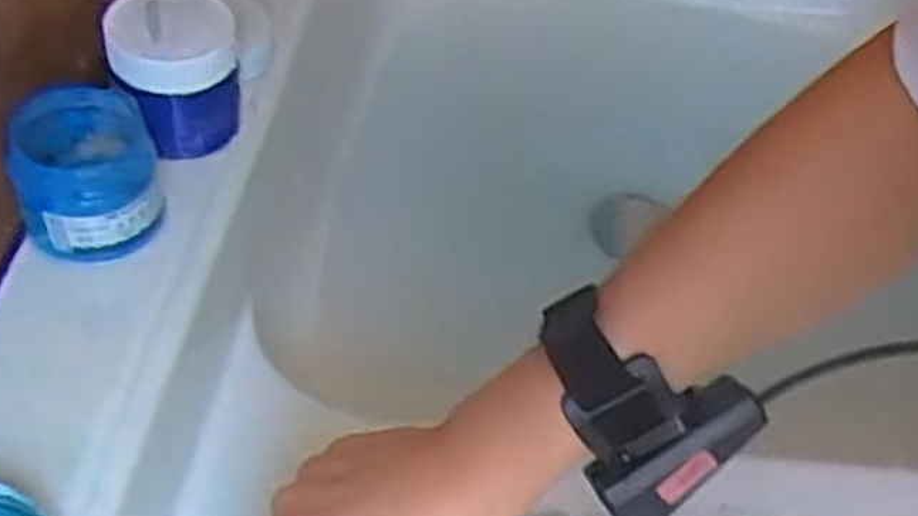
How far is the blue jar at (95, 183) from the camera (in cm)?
47.8
